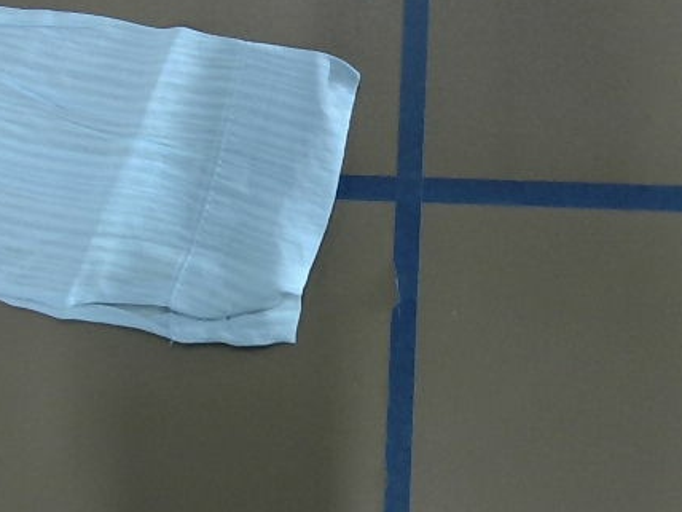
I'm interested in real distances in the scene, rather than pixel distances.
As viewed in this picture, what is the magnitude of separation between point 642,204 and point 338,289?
0.398ft

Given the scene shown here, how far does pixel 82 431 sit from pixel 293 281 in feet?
0.347

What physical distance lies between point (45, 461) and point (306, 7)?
0.212 metres

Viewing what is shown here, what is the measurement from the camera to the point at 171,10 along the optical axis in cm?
29.4

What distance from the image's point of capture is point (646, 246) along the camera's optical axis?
11.41 inches

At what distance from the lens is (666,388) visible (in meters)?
0.291

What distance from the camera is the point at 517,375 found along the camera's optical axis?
292 millimetres

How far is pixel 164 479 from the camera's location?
0.971ft

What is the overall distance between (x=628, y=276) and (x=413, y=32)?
126 mm

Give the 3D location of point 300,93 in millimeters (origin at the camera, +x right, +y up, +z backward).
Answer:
(-16, 64, -288)

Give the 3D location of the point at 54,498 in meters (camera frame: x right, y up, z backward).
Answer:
(-0.115, -0.097, -0.298)

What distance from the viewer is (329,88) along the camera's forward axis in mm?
287

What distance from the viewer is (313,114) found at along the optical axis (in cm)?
28.7

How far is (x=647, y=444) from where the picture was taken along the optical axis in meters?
0.291

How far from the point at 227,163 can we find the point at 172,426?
0.107m

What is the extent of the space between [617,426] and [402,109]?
147mm

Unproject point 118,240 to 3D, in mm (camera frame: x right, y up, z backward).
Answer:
(-90, 6, -293)

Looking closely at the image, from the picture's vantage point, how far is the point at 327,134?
0.944ft
